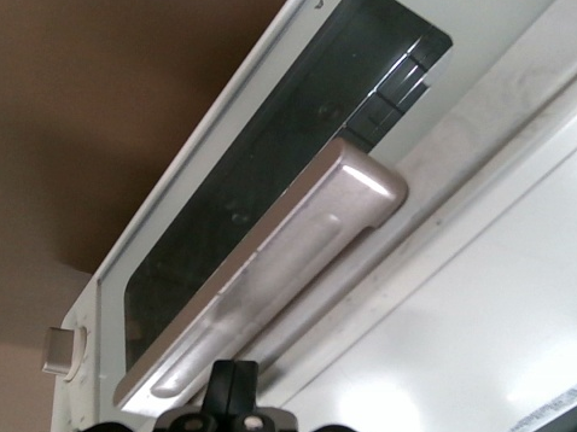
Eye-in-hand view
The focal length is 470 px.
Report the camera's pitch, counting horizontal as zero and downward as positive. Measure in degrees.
45°
